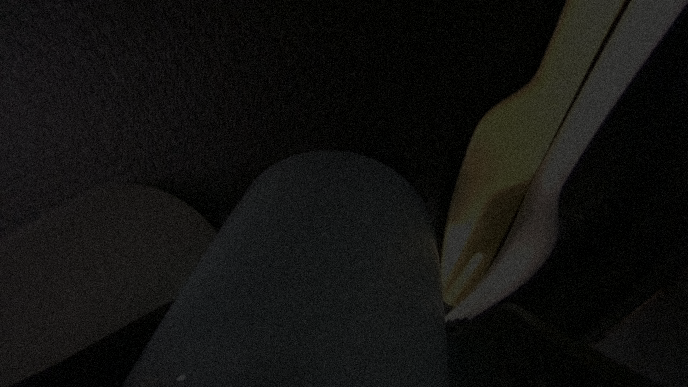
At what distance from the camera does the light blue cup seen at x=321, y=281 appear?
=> Maybe 7.7 cm.
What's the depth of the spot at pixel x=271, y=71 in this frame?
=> It's about 11.2 cm away.
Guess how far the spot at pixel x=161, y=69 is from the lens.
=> About 11.5 cm.
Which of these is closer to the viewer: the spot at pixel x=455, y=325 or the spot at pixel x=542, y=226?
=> That's the spot at pixel x=542, y=226.
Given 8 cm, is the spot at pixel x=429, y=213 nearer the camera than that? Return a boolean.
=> False
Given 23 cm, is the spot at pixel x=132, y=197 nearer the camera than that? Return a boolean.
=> True
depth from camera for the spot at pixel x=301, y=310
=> That's 7.1 cm.
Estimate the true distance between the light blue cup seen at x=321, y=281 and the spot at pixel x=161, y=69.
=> Straight line: 9.1 cm.
